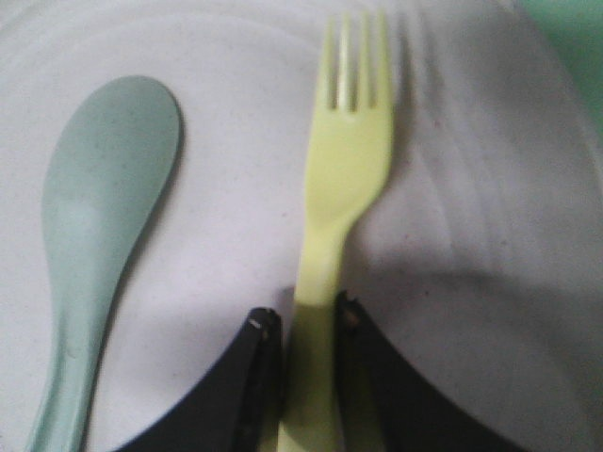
Operator: How far does point x=192, y=288 lie from the point of view of this shot? (in cm) Roughly is fine.
Robot: around 14 cm
Operator: distance camera point x=172, y=309
(in cm) Roughly is fine.
Robot: around 14 cm
Operator: Can you tell how far point x=431, y=30 is from the camera? (in cm) Roughly is fine.
Robot: around 13 cm
